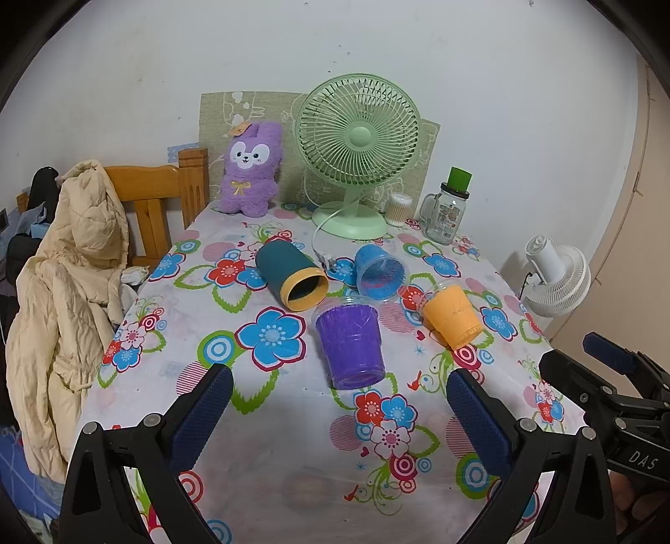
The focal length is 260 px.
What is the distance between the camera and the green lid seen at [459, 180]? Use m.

Approximately 0.499 m.

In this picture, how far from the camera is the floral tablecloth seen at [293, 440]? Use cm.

That's 20.8 cm.

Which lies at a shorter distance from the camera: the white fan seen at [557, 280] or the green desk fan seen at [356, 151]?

The green desk fan, by the look of it.

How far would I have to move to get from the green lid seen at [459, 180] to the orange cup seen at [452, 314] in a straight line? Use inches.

14.4 in or so.

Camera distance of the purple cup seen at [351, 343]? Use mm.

It's roughly 241 mm from the lens.

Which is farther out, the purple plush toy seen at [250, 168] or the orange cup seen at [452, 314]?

The purple plush toy, by depth.

